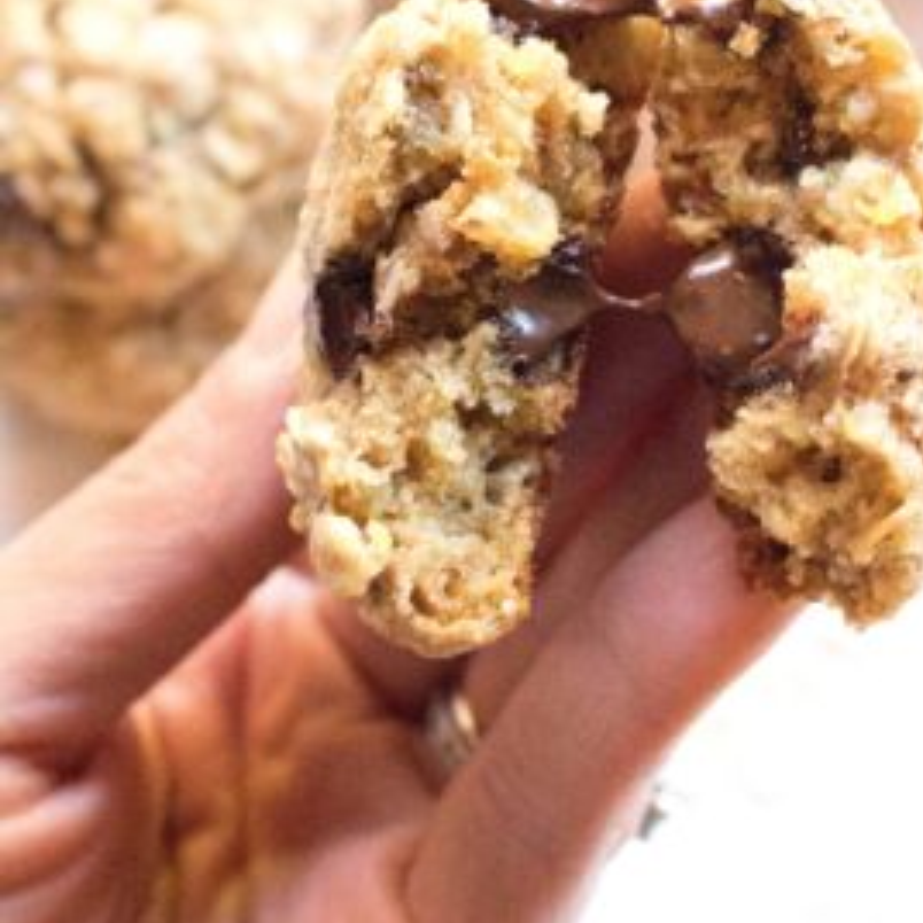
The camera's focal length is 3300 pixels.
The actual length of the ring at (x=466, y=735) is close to 0.02 meters.
